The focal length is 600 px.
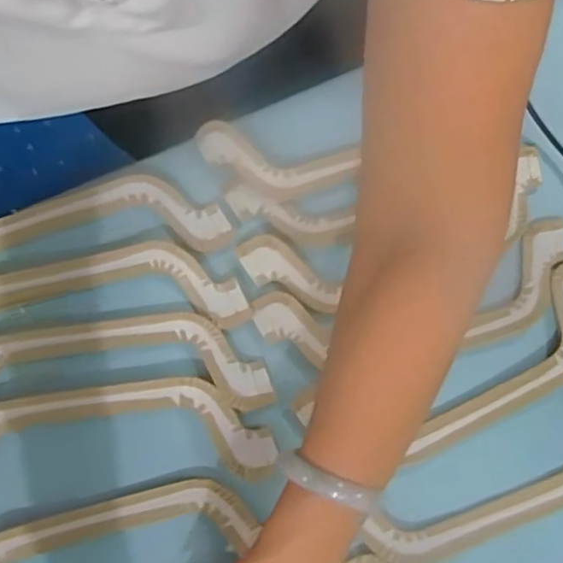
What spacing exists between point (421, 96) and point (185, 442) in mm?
318

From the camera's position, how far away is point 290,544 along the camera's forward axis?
31.7cm

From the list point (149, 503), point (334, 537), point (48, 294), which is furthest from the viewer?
point (48, 294)

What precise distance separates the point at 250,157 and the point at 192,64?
213 millimetres

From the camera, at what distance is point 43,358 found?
50.3 centimetres

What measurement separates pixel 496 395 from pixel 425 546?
12.8 centimetres

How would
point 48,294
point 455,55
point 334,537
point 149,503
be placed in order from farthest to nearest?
point 48,294 > point 149,503 > point 334,537 > point 455,55

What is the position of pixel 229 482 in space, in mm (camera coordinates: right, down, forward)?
(-38, 151, 456)

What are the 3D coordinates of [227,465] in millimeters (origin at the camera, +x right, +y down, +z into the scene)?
(-39, 139, 457)

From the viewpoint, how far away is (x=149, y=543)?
45.4 cm

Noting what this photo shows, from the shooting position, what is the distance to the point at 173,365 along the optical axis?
19.14 inches

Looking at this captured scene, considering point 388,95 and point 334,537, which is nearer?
point 388,95

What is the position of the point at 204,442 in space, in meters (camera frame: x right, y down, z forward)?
(-0.057, 0.123, 0.464)

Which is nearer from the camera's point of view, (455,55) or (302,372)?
(455,55)

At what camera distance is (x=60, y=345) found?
1.657 ft

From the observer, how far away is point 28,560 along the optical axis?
0.465 m

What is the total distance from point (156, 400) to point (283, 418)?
9.8cm

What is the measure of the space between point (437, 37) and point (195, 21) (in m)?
0.105

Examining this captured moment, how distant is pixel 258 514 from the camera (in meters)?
0.447

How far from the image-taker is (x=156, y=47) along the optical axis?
28.6cm

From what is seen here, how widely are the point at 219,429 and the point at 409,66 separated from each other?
0.306 m

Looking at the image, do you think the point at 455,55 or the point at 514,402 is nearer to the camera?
the point at 455,55

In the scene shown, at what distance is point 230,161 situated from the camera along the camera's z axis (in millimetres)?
525
